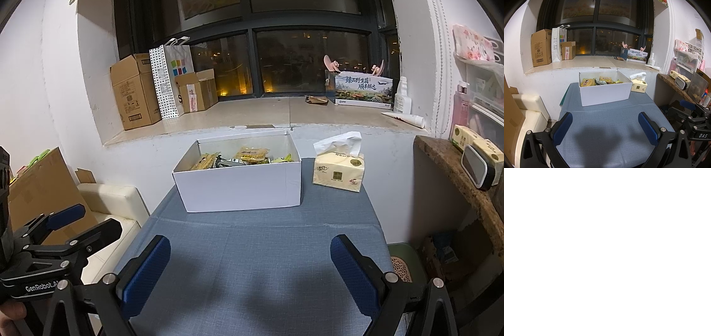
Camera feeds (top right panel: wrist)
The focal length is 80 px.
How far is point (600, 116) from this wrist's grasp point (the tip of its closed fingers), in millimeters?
254

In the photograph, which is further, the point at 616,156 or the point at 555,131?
the point at 616,156

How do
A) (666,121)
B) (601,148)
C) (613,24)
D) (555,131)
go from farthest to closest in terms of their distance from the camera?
(613,24), (666,121), (601,148), (555,131)

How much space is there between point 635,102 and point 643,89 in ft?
0.477

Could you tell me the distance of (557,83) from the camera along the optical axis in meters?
0.589

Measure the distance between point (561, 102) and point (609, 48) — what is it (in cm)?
93.1

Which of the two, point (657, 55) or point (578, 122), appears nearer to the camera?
point (578, 122)

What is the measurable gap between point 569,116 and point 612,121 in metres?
0.284

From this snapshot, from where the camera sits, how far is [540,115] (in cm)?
57.2

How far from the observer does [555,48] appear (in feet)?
2.075

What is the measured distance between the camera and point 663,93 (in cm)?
91.5

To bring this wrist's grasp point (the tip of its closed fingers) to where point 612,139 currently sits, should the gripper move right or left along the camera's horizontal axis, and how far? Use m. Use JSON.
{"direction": "right", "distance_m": 0.024}

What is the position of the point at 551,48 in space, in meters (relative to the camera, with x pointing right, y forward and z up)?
(-0.595, 0.618, 0.441)

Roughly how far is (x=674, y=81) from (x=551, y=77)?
114.0cm

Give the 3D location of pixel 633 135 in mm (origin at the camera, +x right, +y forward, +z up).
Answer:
(117, 282, -197)

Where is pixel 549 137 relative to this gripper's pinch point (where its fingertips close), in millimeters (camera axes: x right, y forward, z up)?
(-57, -76, -13)

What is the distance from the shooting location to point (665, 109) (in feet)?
3.349

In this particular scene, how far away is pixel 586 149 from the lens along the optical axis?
219 millimetres

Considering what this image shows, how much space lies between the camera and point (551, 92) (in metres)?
0.621

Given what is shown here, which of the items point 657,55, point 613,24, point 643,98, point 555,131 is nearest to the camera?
point 555,131

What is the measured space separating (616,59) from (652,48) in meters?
0.510

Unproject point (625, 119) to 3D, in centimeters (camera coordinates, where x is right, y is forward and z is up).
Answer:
(9.6, 35.9, -14.4)

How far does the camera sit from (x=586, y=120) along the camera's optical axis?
0.336 m

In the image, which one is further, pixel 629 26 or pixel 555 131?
pixel 629 26

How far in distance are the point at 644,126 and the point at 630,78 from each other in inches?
19.25

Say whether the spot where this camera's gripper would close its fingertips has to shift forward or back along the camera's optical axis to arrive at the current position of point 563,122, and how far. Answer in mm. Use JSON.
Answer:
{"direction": "back", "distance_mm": 49}

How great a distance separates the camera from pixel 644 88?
0.541 m
